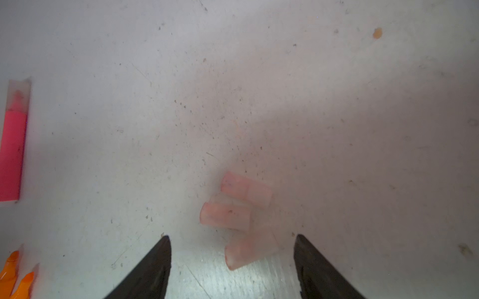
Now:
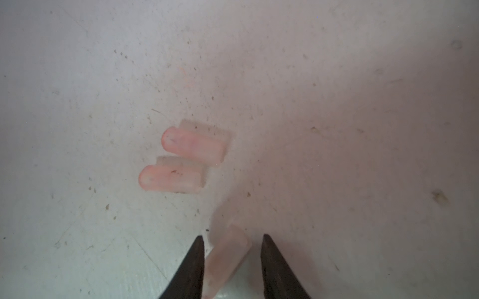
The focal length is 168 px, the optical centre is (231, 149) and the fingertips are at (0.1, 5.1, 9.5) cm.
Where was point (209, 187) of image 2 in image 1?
[257, 225]
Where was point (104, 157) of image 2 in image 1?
[162, 190]
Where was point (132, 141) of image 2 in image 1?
[188, 178]
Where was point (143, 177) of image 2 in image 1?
[203, 214]
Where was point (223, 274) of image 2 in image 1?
out of view
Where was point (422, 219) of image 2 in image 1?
[450, 268]
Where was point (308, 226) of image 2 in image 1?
[348, 267]
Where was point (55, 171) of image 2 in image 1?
[115, 199]
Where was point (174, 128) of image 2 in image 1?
[230, 174]
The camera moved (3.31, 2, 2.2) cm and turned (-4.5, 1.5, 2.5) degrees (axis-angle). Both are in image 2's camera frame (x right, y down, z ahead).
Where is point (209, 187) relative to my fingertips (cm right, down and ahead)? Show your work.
In image 1: (257, 225)
Lens distortion: small
With the camera's turn undone = (257, 225) rotated by (4.5, -1.5, -2.5) degrees = (255, 208)
Disparity in x = 255 - 209 = 46 px
Pixels from centre = 255 - 231 = 24 px
Depth = (focal length * move right - pixels from centre * move ahead) / disparity = (168 * 3.31 - 24 * 2.2) / 46 = (556.08 - 52.8) / 46 = 503.28 / 46 = 10.9 cm
Right of the camera ~ -1.4 cm
Down from the camera ~ 2.3 cm
Offset = (right, down, depth) - fingertips = (-1.4, 2.3, 10.9) - (0.1, 5.1, 9.5) = (-1.5, -2.8, 1.4) cm
Is that point where the fingertips would close? no
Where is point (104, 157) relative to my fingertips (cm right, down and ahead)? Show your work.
In image 1: (162, 190)
Lens distortion: small
With the camera's turn undone = (162, 190) rotated by (4.5, -1.5, -2.5) degrees = (160, 180)
Disparity in x = 160 - 104 = 56 px
Pixels from centre = 160 - 231 = -71 px
Depth = (focal length * move right - pixels from centre * move ahead) / disparity = (168 * 3.31 - (-71) * 2.2) / 56 = (556.08 - (-156.2)) / 56 = 712.28 / 56 = 12.7 cm
Right of the camera = (x - centre x) * depth / focal length = (104 - 231) * 12.7 / 168 = -9.6 cm
Down from the camera = (y - centre y) * depth / focal length = (157 - 149) * 12.7 / 168 = 0.6 cm
Offset = (right, down, depth) - fingertips = (-9.6, 0.6, 12.7) - (0.1, 5.1, 9.5) = (-9.7, -4.5, 3.2) cm
Is that point where the fingertips would close? no
